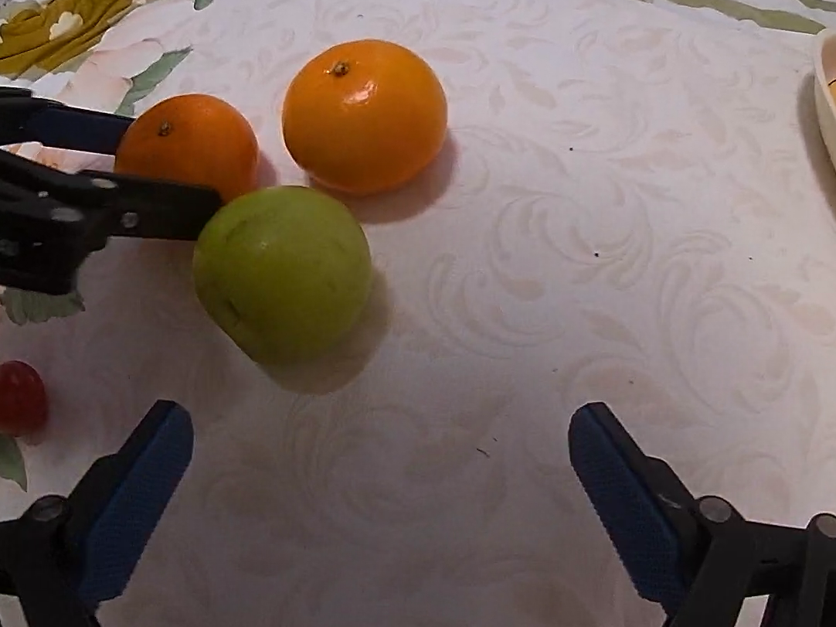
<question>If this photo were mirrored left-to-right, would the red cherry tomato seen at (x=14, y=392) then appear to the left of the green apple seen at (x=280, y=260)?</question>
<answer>no</answer>
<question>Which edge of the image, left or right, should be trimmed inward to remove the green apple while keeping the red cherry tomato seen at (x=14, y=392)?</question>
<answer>right</answer>
